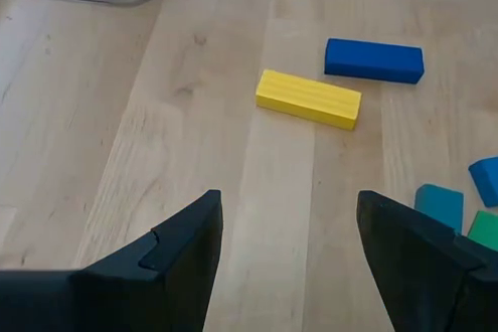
1. Which of the two, the blue block at [362, 59] or the yellow block at [320, 102], is farther from the gripper's fingertips right now?
a: the yellow block b: the blue block
b
2. Measured from the yellow block at [320, 102], is the teal block at [438, 200] up or down in the camera frame?
a: up b: down
b
3. Right or left — which way should the gripper go to line up with the teal block at [438, 200]?
a: left b: right
b
